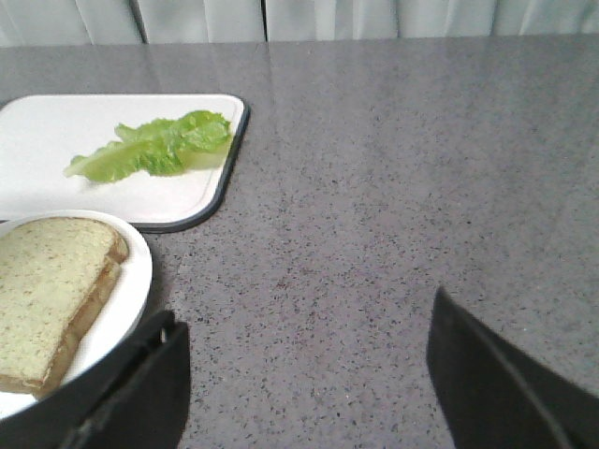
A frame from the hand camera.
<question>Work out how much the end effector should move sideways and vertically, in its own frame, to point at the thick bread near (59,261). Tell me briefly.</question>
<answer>Shift 18.1 centimeters left and 8.4 centimeters down.</answer>
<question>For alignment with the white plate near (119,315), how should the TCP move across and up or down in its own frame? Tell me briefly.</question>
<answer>You'd move 13.0 centimeters left and 11.1 centimeters down.</answer>
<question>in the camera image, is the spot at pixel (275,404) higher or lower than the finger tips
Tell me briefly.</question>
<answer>In the camera image, the spot at pixel (275,404) appears lower than the finger tips.</answer>
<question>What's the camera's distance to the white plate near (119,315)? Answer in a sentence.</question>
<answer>The camera sees the white plate near (119,315) at a depth of 32.7 centimeters.</answer>
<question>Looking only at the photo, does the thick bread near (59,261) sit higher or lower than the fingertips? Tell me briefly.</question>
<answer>The thick bread near (59,261) is higher in the photo.</answer>
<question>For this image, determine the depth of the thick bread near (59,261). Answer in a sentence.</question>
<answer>The thick bread has a depth from the camera of 34.6 centimeters.</answer>
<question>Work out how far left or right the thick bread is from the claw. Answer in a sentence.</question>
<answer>Compared with the fingertips, the thick bread sits off to the side by 18.1 centimeters left.</answer>
